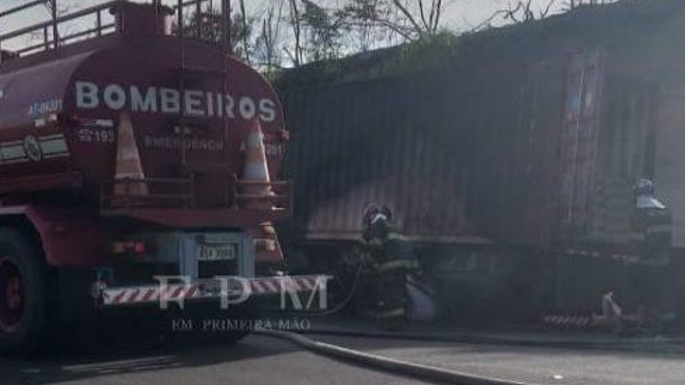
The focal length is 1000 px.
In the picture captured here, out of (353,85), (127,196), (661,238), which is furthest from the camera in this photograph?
(353,85)

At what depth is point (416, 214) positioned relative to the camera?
1273cm

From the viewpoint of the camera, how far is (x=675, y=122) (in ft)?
38.3

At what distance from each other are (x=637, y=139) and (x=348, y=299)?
147 inches

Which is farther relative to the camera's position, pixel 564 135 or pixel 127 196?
pixel 564 135

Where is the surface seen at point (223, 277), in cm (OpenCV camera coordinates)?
(-101, 72, 846)

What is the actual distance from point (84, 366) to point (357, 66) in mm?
9221

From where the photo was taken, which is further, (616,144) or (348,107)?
(348,107)

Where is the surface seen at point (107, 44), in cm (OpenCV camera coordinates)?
(-203, -128, 858)

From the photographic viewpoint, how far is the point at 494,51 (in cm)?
1425

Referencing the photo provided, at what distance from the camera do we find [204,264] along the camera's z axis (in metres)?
8.57

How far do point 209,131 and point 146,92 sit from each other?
728mm

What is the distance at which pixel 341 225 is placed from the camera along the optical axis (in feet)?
44.5

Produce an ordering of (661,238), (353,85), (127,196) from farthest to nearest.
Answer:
(353,85), (661,238), (127,196)

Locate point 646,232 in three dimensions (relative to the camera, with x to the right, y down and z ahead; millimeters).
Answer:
(3106, 411, 10354)

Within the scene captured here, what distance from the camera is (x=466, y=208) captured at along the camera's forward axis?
1226 cm

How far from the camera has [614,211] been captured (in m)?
10.8

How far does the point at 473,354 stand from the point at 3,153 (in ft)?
14.5

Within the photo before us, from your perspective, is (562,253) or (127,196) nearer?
(127,196)

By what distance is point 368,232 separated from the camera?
1064 centimetres

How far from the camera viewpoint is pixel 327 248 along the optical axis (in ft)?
44.5

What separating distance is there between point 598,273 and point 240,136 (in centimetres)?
425

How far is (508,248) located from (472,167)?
112 cm
